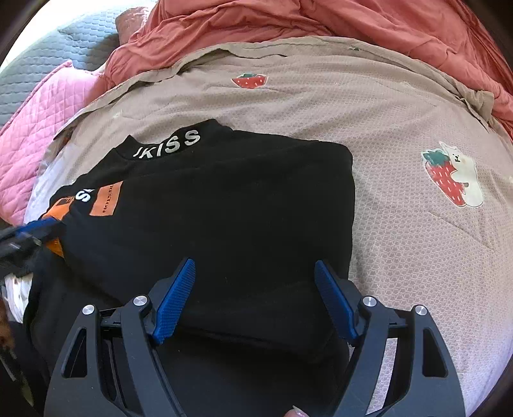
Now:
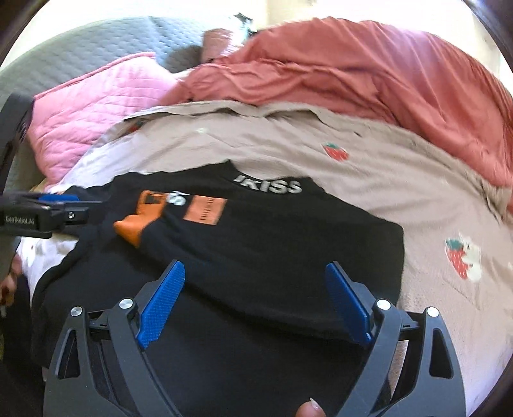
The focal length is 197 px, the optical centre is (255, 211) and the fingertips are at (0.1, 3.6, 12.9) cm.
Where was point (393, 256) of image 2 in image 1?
[340, 190]
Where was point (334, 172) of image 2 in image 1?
[247, 102]
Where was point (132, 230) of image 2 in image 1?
[56, 244]
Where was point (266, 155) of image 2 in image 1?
[170, 113]
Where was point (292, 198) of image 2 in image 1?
[193, 152]
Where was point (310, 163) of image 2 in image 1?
[218, 103]
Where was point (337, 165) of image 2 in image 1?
[250, 94]
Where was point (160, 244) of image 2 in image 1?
[75, 250]
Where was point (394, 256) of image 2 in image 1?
[340, 191]
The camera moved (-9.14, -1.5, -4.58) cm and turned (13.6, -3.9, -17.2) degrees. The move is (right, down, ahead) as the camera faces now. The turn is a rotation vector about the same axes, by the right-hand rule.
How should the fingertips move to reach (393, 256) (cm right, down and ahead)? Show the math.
In image 1: (340, 190)
Lens distortion: too large to triangulate
Depth by eye ≈ 17.3 cm
Right of the camera ≈ 15.3 cm
Down from the camera ≈ 5.0 cm
From the fingertips = (right, down, depth) - fingertips = (15.3, 5.0, 17.3) - (0.1, 3.6, 12.9) = (15.2, 1.4, 4.4) cm
If I closed now, would that point be between the fingertips? no
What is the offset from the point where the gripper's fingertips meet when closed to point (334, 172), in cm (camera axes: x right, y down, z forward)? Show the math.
In image 1: (247, 102)
Lens distortion: too large to triangulate
Depth by eye ≈ 30.1 cm
Right of the camera ≈ 13.1 cm
Down from the camera ≈ -6.4 cm
From the fingertips = (right, down, depth) - fingertips = (13.1, -6.4, 30.1) - (0.1, 3.6, 12.9) = (13.0, -10.0, 17.2) cm
If I closed now, would that point be between the fingertips? no
